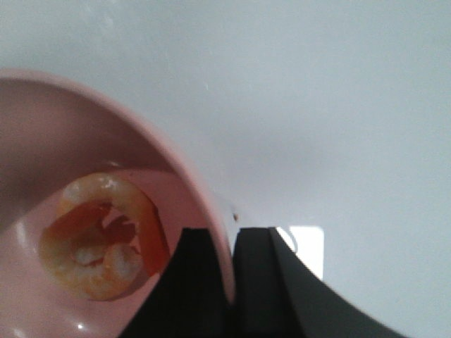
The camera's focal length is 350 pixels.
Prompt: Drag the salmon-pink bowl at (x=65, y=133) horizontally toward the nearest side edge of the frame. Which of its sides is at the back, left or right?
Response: right

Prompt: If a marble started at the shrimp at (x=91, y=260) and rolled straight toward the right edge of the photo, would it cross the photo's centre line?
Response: yes

